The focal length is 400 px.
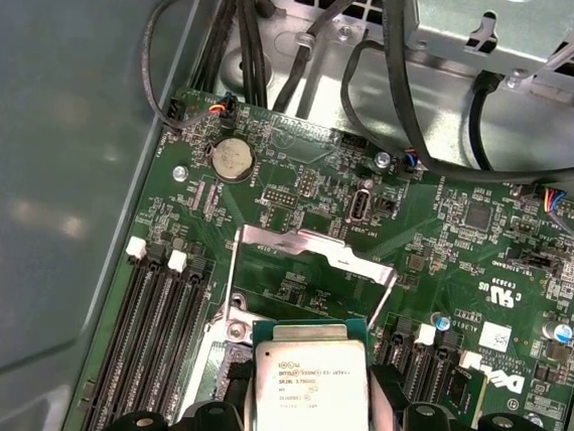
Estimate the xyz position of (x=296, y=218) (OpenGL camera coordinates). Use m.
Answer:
(0.005, -0.001, -0.196)

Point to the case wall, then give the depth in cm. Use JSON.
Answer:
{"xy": [50, 174], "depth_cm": 13.3}

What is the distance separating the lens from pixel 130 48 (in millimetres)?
158

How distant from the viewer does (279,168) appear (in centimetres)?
19.9

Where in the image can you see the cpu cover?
(303,246)

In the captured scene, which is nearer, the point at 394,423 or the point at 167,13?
the point at 394,423

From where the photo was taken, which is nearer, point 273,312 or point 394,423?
point 394,423

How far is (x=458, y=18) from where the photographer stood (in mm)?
118

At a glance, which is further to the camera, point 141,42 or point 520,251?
point 520,251

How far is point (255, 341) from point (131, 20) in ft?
0.437

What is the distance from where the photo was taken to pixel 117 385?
0.190 m

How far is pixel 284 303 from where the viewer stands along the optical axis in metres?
0.192

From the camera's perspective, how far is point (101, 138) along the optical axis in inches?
6.17

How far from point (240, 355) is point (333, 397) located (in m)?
0.057

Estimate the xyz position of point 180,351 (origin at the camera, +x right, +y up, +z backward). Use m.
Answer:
(-0.051, -0.066, -0.190)

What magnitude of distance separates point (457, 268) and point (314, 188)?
0.079 m

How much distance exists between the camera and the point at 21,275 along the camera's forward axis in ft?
0.440

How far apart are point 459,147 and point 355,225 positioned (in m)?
0.072

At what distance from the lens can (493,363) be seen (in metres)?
0.186
